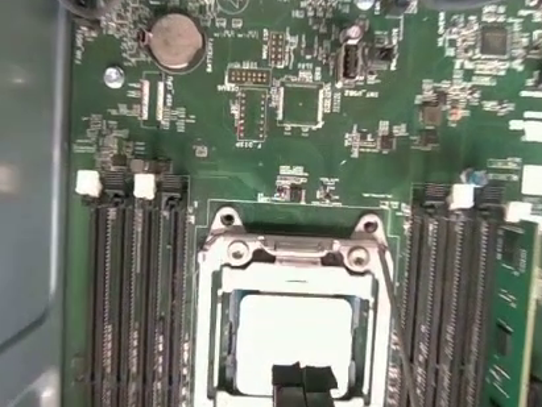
camera depth of pixel <306, 258> (centimetres): 20.4
pixel <408, 257> z-depth (centimetres): 21.0
greater camera distance (pixel <372, 327>, pixel <15, 132>): pixel <372, 327>
estimated depth of pixel <393, 166> (centimetres): 20.7
pixel <459, 66> depth (centimetres): 20.4
pixel <220, 391> depth (from camera) (centimetres): 20.8
